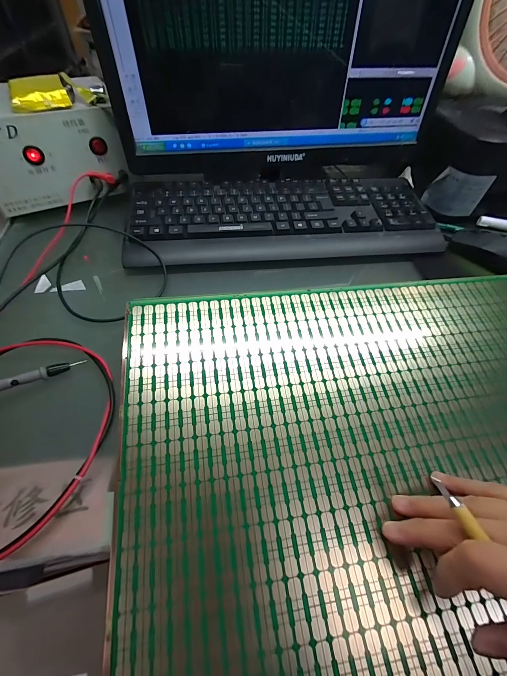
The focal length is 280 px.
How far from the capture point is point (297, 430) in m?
0.291

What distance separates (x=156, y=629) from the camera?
0.282 m

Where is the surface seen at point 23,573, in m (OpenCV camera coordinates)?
(-0.206, 0.211, 0.255)

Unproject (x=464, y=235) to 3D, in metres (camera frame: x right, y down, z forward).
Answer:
(0.303, -0.147, 0.408)

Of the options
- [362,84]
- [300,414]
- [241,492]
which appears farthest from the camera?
[362,84]

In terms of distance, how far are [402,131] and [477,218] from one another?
0.185 metres

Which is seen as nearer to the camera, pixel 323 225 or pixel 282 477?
pixel 282 477

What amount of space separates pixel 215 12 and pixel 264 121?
0.244 m

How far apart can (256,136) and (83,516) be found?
0.470 meters

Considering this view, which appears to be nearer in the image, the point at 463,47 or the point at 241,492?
the point at 241,492

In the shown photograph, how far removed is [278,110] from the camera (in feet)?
2.619

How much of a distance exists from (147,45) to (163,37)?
4.1 cm

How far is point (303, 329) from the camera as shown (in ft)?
1.145

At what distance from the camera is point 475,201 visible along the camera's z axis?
435 mm

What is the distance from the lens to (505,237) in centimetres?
38.0

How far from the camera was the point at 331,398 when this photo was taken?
1.017ft

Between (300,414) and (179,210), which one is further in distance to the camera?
(179,210)

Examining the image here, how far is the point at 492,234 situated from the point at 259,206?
32.3 cm

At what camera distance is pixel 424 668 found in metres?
0.211

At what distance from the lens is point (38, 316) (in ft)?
1.035

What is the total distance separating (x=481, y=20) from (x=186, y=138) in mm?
428

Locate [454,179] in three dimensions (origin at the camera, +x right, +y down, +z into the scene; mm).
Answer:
(293, -230, 414)

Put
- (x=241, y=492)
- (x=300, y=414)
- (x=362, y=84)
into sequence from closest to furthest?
(x=241, y=492)
(x=300, y=414)
(x=362, y=84)
